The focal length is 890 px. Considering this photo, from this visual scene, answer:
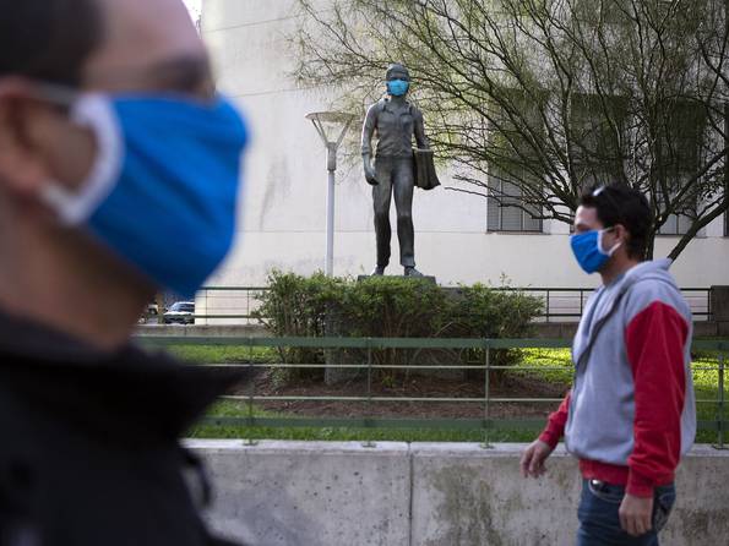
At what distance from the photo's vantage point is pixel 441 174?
21.1 m

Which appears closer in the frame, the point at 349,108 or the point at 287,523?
the point at 287,523

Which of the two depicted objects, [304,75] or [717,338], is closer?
[304,75]

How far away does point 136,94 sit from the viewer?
111 cm

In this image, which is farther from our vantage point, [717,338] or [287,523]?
[717,338]

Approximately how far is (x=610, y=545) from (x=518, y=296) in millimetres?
6200

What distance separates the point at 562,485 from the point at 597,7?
392 inches

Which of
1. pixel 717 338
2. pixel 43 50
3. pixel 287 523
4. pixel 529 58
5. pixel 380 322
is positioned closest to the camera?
pixel 43 50

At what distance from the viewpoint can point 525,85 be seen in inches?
552

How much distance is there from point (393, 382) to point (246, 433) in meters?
2.35

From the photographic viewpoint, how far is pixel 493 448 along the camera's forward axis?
6.14 m

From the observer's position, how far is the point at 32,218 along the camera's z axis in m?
1.05

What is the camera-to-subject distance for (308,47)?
15.3m

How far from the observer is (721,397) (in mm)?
6501

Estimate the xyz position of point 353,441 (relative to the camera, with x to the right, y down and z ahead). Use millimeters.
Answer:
(-79, 1201, 6324)

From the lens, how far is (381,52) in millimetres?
14580

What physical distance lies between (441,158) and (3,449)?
569 inches

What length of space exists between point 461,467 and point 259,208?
19.7 meters

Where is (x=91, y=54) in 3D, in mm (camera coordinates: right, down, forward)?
(-331, -265, 1074)

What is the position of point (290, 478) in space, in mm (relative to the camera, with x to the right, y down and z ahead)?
(-499, 1393, 6017)

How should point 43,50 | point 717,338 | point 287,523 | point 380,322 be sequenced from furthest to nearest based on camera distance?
1. point 717,338
2. point 380,322
3. point 287,523
4. point 43,50

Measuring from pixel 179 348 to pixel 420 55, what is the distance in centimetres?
772

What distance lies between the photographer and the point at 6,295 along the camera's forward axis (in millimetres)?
1044
